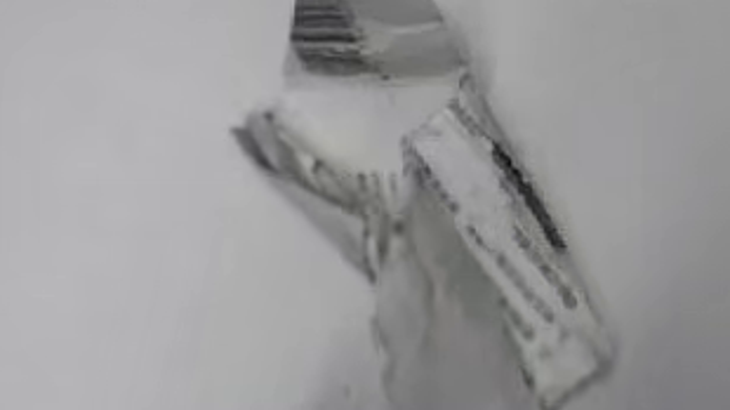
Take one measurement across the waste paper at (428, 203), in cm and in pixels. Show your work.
True size ≈ 3.1 cm
Opposite edges: (337, 250), (520, 157)
Size in the image = √((520 − 337)² + (250 − 157)²) = 205 px
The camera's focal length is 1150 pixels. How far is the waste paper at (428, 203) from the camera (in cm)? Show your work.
Depth = focal length × true size / size in the image = 1150 × 3.1 / 205 = 17.4 cm
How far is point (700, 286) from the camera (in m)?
0.177
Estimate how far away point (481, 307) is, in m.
0.176
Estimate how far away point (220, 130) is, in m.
0.174
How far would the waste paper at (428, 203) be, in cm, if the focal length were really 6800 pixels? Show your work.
Depth = focal length × true size / size in the image = 6800 × 3.1 / 205 = 102.8 cm
